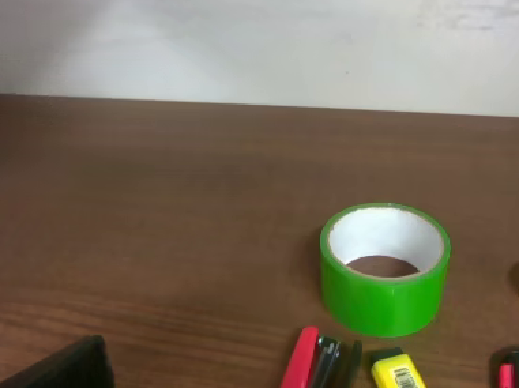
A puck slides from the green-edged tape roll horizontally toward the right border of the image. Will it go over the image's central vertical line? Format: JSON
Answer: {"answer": "no"}
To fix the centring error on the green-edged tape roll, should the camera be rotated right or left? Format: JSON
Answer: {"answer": "right"}
